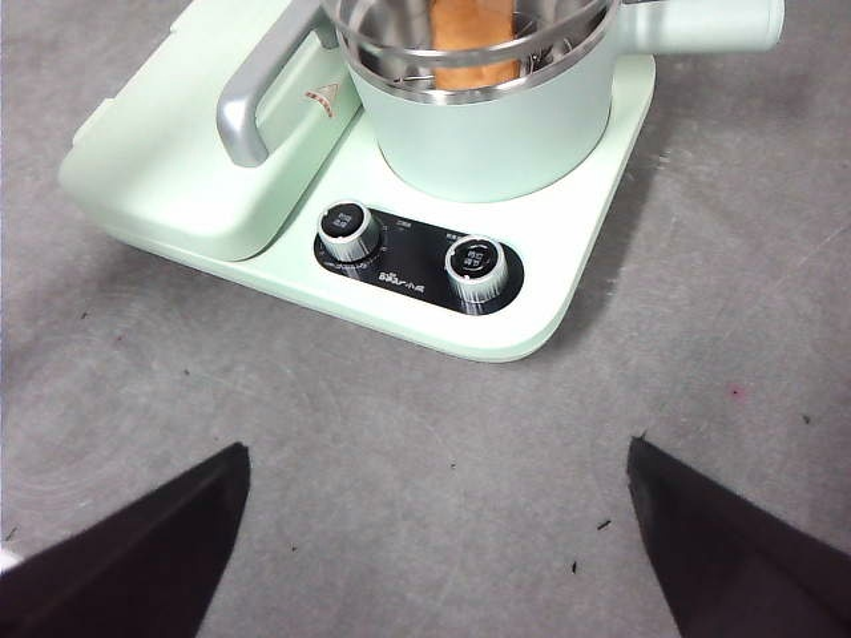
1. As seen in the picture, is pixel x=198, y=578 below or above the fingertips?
below
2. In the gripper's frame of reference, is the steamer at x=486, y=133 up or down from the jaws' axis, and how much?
up 4.8 cm
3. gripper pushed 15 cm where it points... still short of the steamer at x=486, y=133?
yes
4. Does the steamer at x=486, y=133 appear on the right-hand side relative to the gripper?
yes
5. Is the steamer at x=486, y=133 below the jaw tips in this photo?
no
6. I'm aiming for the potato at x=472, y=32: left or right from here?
right
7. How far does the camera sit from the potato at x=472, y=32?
approx. 32.4 cm
